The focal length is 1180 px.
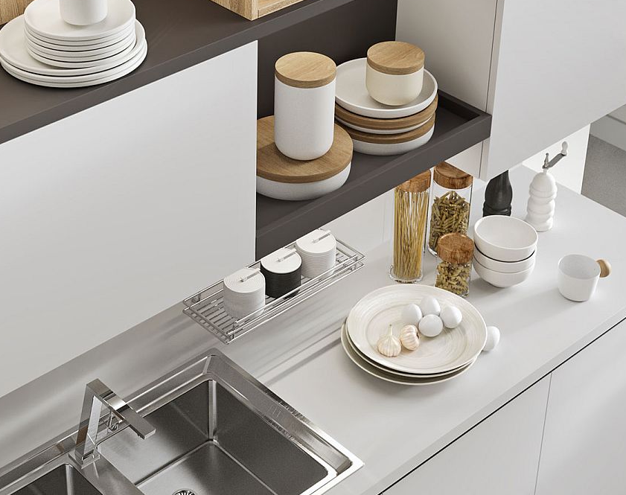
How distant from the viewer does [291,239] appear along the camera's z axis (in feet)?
7.06

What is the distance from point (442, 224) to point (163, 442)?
32.6 inches

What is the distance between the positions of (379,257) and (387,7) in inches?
23.0

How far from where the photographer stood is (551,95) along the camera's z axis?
253 centimetres

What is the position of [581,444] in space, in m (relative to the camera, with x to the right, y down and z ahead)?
(0.64, 0.47, 2.84)

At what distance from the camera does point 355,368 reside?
8.14 ft

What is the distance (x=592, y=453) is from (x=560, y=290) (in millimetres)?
467

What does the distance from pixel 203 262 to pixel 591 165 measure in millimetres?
3090

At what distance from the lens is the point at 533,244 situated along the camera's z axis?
271 centimetres

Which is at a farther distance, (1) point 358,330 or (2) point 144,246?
(1) point 358,330

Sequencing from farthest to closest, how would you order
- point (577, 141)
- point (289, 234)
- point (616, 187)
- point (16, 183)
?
point (616, 187), point (577, 141), point (289, 234), point (16, 183)

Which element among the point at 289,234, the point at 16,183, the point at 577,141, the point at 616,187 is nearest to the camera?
the point at 16,183

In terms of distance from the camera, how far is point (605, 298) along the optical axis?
272 cm

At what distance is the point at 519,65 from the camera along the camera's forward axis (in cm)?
239

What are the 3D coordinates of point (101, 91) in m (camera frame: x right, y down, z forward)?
(-0.30, -0.22, 1.68)

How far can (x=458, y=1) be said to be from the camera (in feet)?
7.73

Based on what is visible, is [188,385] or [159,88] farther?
[188,385]

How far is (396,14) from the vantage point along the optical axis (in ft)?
8.38

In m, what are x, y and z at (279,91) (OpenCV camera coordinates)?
(-0.06, -0.28, 2.16)

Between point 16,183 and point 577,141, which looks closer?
point 16,183

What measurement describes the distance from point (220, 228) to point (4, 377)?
45cm

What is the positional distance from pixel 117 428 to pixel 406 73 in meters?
0.88

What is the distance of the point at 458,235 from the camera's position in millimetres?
2636
